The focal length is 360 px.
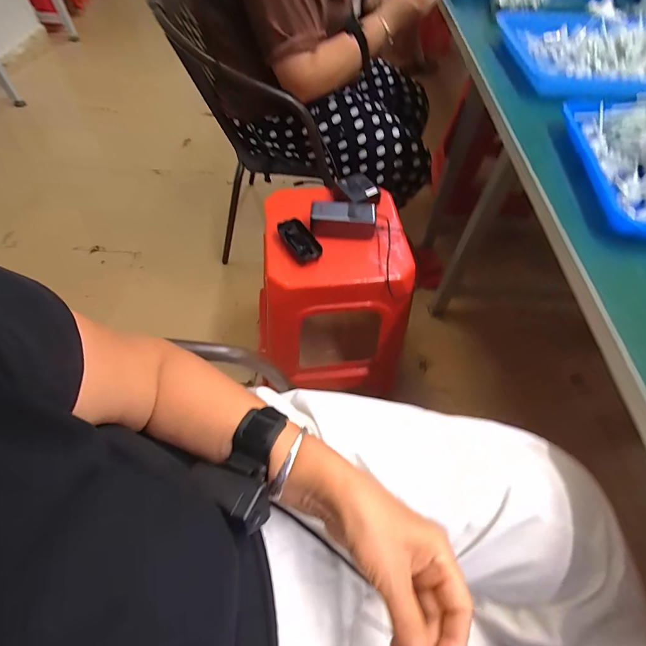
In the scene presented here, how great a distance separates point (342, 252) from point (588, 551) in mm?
570

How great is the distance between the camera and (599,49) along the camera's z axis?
0.584 metres

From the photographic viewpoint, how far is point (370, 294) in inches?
27.58

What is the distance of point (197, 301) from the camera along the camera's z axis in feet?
4.673

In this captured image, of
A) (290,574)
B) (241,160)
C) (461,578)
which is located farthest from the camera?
(241,160)

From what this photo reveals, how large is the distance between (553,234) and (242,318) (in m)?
1.156

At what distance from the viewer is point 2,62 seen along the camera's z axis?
5.986ft

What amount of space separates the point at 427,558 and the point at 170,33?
101.2 centimetres

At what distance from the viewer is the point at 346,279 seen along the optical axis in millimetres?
679

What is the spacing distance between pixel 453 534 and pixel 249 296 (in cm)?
113.8

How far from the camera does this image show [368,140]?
923 millimetres

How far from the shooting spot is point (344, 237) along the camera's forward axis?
73.5cm

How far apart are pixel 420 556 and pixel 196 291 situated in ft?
4.369

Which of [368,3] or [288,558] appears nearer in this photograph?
[288,558]

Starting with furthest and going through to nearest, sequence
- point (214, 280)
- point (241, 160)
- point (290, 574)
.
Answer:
point (214, 280) → point (241, 160) → point (290, 574)

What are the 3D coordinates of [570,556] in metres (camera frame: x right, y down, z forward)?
(0.217, 0.204, 0.314)

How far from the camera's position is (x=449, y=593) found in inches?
9.69

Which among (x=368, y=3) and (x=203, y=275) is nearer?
(x=368, y=3)

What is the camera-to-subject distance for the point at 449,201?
4.384 feet

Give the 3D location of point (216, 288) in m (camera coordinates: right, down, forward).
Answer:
(-0.418, -0.136, 1.405)

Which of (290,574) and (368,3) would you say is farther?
(368,3)

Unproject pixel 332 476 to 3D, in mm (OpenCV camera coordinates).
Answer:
(7, 118, 276)

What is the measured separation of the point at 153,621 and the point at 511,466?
0.311 metres
